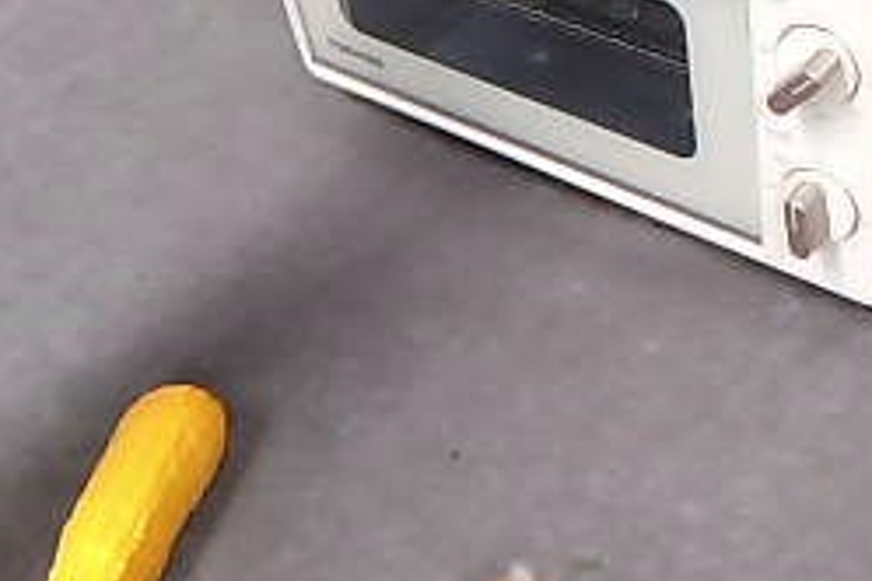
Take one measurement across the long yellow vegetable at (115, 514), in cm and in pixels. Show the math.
True size ≈ 4.7 cm
Edges: (77, 494), (176, 547)
Apparent size = √((176 - 77)² + (547 - 494)²) = 112 px
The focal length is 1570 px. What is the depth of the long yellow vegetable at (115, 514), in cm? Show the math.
Distance from the camera = focal length × true size / apparent size = 1570 × 4.7 / 112 = 65.9 cm
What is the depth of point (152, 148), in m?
0.880
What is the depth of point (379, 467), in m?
0.707
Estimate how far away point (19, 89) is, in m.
0.933
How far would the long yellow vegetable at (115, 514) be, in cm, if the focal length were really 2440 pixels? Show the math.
Distance from the camera = focal length × true size / apparent size = 2440 × 4.7 / 112 = 102.4 cm
